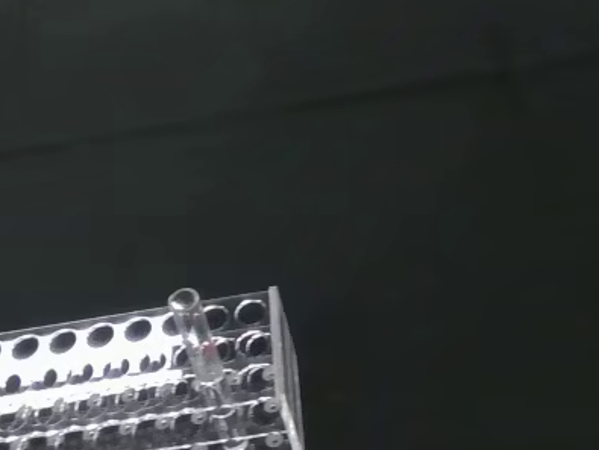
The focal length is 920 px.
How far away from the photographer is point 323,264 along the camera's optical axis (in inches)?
26.49

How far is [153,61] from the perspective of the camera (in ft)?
2.90

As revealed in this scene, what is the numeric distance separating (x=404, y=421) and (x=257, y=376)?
9.8 centimetres

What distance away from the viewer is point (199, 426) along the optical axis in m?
0.57

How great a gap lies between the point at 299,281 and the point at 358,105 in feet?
0.65

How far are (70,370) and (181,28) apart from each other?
452mm

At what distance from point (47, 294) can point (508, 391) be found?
0.34 metres

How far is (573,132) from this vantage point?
73.0cm

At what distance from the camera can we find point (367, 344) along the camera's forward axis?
2.031ft

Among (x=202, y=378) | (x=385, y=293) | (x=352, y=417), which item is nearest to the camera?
(x=202, y=378)

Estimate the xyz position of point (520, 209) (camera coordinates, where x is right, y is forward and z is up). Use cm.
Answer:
(16.2, 68.1, 1.1)

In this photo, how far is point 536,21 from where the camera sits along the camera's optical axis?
0.84 metres

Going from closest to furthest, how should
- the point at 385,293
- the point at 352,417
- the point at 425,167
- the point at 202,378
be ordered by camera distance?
the point at 202,378, the point at 352,417, the point at 385,293, the point at 425,167

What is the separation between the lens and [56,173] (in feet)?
2.59

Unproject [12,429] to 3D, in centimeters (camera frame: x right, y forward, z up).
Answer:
(-17.3, 56.5, -12.3)

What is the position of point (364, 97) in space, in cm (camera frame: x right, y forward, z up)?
(5.6, 79.8, 11.1)

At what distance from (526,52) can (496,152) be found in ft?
0.43

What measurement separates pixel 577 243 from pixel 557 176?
0.07m

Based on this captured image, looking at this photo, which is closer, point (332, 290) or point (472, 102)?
point (332, 290)

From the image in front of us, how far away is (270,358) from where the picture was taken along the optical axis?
549 millimetres

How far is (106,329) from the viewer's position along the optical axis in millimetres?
580

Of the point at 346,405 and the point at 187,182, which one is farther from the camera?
the point at 187,182

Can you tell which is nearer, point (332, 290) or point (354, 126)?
point (332, 290)
